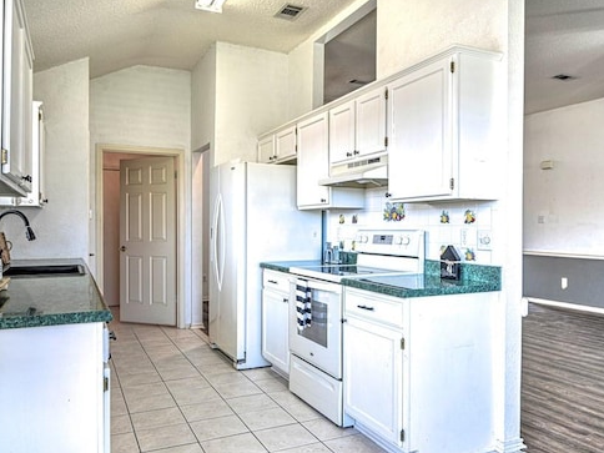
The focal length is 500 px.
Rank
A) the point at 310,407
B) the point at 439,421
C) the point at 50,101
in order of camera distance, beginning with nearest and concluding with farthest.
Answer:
the point at 439,421
the point at 310,407
the point at 50,101

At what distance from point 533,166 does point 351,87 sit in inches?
129

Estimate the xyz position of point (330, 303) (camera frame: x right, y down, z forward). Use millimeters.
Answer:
(178, 484, 3098)

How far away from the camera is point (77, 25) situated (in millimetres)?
3786

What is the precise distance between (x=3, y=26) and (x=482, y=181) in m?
2.18

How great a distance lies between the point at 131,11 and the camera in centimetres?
398

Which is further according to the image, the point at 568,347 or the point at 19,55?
the point at 568,347

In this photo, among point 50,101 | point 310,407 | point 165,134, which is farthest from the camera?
point 165,134

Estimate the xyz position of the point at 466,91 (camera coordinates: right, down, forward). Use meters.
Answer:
(0.86, -0.70, 2.57)

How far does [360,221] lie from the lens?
4.03 m

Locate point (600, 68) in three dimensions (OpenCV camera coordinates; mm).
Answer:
(3364, -1782, 5487)

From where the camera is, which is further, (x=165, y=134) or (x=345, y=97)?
(x=165, y=134)

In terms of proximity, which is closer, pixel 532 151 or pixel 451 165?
pixel 451 165

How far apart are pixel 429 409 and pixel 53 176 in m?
3.85

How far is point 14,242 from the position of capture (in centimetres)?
445

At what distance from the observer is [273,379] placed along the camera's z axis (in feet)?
13.0

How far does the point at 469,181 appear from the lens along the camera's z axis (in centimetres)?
258

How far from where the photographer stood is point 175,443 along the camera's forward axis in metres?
2.79

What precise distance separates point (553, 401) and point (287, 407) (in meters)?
1.84

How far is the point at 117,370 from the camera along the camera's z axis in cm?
423

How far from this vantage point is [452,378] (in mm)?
2503

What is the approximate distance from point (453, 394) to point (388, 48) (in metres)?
2.50

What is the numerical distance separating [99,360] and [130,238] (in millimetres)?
4910
